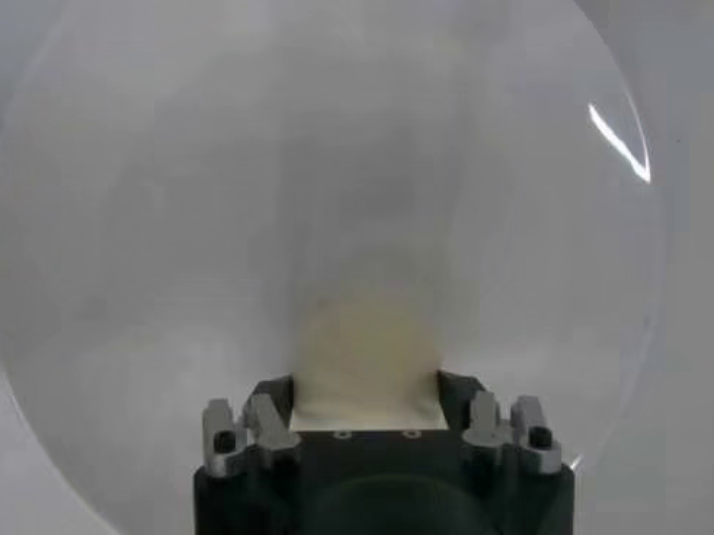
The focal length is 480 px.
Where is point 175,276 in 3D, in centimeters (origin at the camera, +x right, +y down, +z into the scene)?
(-8.1, 0.4, 21.2)

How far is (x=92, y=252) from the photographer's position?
0.196m

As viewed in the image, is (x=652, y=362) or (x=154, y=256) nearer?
(x=154, y=256)

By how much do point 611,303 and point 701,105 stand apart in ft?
0.449

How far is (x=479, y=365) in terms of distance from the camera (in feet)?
0.836

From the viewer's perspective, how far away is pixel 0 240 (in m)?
0.178

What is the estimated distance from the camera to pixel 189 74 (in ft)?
0.669

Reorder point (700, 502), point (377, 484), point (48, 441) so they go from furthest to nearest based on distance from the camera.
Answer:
point (700, 502) > point (48, 441) > point (377, 484)

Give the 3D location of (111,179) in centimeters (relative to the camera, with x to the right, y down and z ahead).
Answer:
(-10.2, -3.7, 19.7)

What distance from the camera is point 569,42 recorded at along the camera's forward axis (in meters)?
0.231

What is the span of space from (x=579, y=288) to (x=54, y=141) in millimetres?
255

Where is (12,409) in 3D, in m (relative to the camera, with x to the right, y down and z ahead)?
(-0.151, 0.062, 0.203)

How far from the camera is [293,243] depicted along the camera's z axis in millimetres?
226

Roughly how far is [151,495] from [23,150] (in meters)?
0.150

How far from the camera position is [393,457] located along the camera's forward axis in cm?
15.0

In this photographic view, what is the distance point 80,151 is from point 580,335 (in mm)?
254

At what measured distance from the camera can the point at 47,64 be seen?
0.575ft

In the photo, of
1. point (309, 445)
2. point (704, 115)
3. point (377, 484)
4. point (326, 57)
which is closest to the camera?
point (377, 484)

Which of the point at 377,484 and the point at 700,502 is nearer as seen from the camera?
the point at 377,484

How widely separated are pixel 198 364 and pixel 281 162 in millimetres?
101

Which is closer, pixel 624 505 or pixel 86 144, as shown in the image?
pixel 86 144

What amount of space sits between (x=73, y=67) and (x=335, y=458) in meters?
0.173

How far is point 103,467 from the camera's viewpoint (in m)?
0.195
